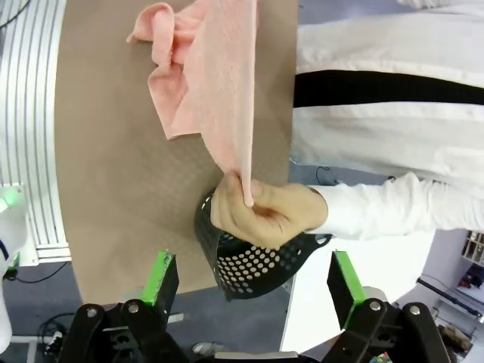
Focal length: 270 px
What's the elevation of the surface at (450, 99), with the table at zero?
42.2 cm
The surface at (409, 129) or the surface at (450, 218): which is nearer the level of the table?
the surface at (409, 129)
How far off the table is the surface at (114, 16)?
0.0 cm
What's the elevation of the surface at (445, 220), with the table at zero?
45.1 cm
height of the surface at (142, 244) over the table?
0.0 cm
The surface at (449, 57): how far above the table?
41.6 cm
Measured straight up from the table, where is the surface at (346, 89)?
17.8 cm
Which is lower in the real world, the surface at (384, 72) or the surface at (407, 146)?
the surface at (384, 72)
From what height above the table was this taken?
61.7 cm
